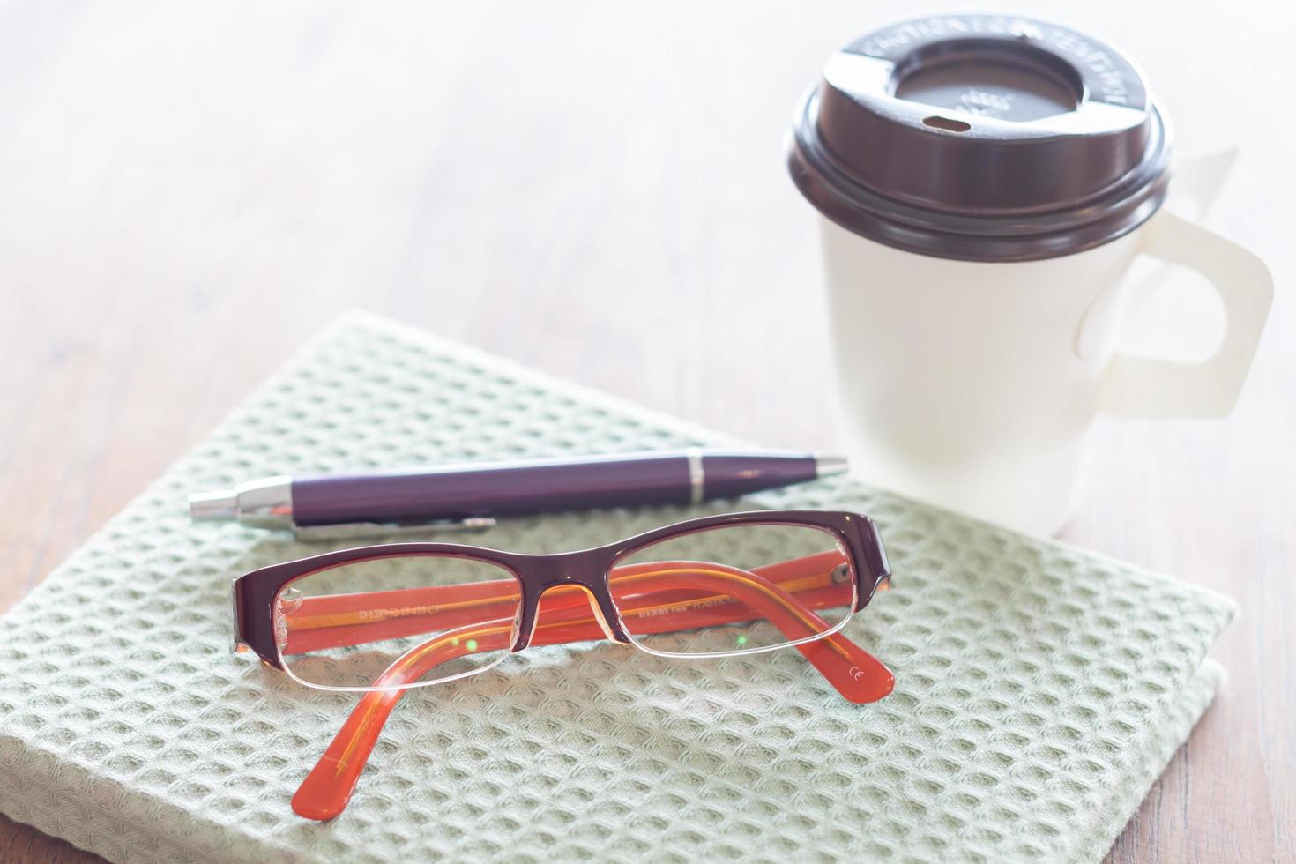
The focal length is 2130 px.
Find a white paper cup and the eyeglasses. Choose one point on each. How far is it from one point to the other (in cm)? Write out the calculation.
White paper cup: pixel (1000, 261), depth ≈ 43.3 cm
Eyeglasses: pixel (560, 604), depth ≈ 44.9 cm
Offset in the image plane ≈ 11.5 cm
Depth offset = 44.9 - 43.3 = 1.6 cm
Straight-line distance = √(offset in the image plane² + depth offset²) = √(11.5² + 1.6²) = 11.6 cm
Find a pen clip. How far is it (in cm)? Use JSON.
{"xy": [386, 529], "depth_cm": 47.4}
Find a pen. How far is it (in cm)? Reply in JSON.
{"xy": [501, 490], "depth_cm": 47.3}
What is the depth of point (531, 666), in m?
0.44
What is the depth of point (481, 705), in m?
0.43
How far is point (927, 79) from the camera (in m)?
0.46
